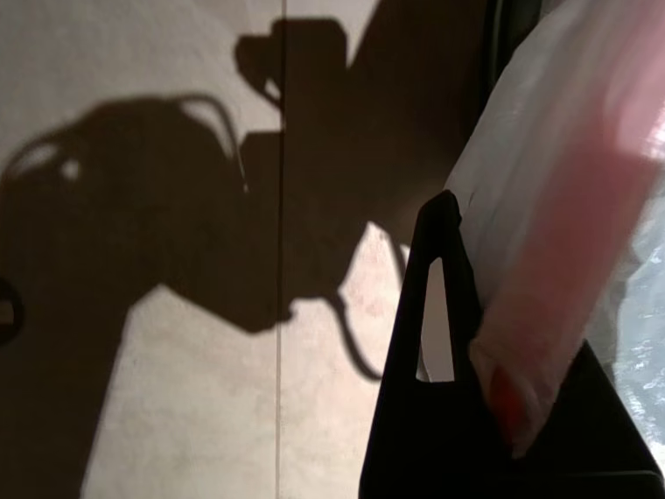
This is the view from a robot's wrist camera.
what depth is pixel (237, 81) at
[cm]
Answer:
Close to 40.4 cm.
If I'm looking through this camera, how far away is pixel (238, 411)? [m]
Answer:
Somewhere near 0.455 m.
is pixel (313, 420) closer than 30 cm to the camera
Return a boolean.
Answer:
false
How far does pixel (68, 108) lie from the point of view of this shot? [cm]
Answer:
41.9 cm or so.
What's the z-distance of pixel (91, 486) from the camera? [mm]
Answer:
I'd estimate 479 mm.
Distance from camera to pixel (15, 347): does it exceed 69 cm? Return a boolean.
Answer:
false
